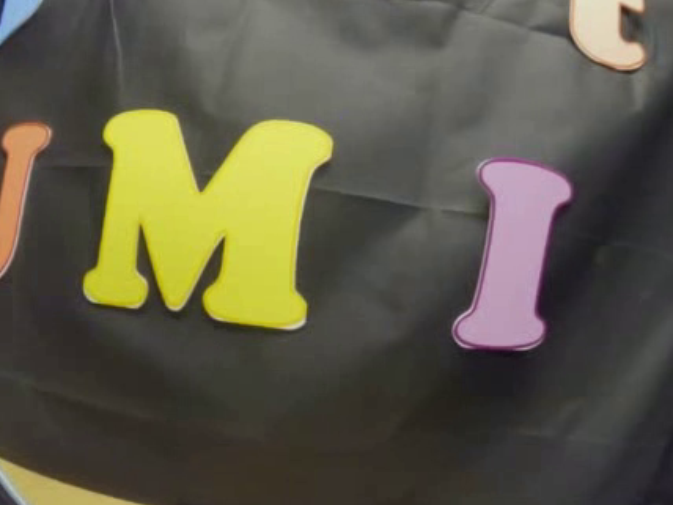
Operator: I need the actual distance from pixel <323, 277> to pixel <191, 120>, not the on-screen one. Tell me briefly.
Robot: Looks like 34.0 cm.
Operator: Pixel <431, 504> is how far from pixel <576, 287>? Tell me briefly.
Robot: The distance is about 49.3 cm.
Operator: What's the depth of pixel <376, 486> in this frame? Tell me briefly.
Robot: Maybe 76.2 cm.
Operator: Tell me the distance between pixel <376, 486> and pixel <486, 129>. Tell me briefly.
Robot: That's roughly 67.6 cm.
